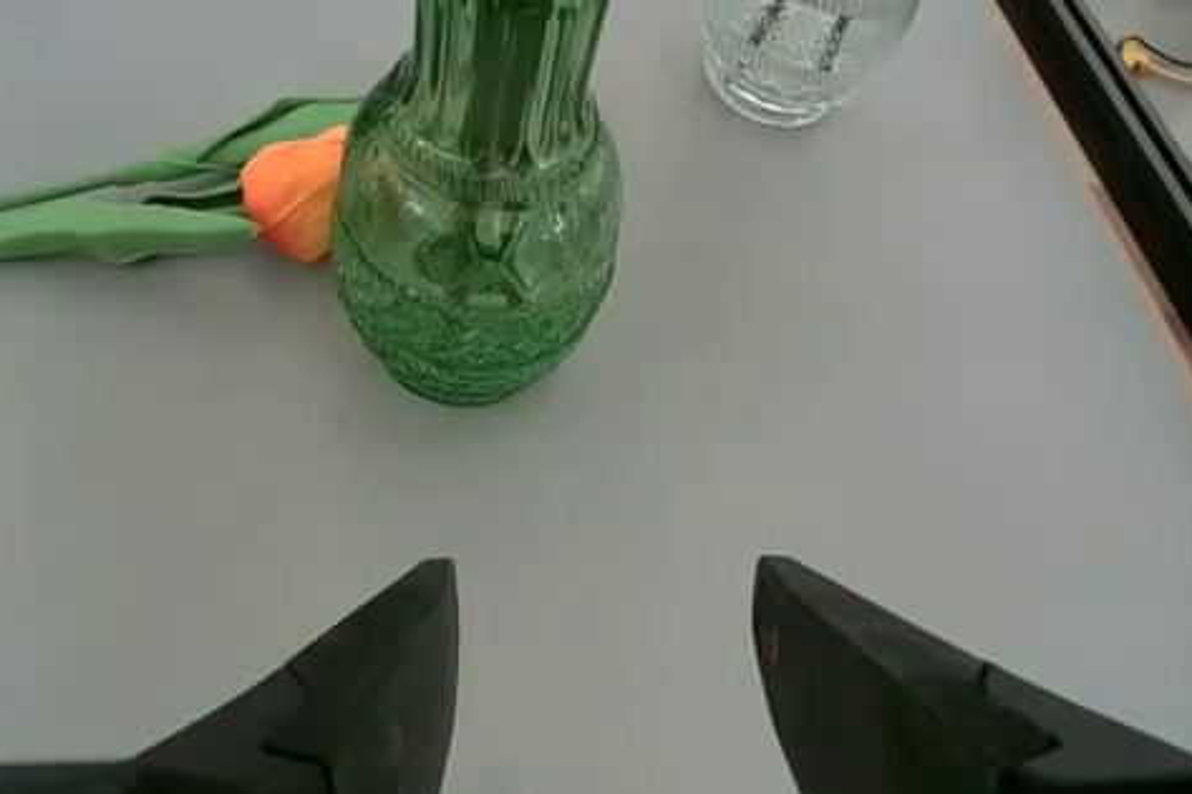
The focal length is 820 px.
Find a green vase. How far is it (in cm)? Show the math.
Pixel: (477, 212)
Edges: (341, 202), (618, 202)
Size in the image = 618 - 341 = 277 px
Physical size ~ 6.4 cm
Distance = focal length * physical size / size in the image = 820 * 6.4 / 277 = 18.9 cm
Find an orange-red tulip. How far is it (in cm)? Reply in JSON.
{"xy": [293, 175], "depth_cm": 23.2}
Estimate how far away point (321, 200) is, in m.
0.23
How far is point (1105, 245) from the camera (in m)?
0.32
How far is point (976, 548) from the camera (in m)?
0.25
